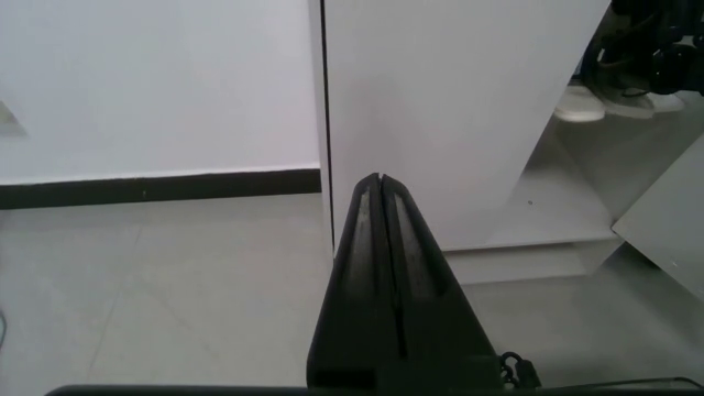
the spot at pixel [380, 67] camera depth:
0.262 metres
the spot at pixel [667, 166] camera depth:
0.400 metres
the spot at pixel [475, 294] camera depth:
0.551 metres
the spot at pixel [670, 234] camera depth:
0.413 metres
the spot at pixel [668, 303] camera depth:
0.545 metres
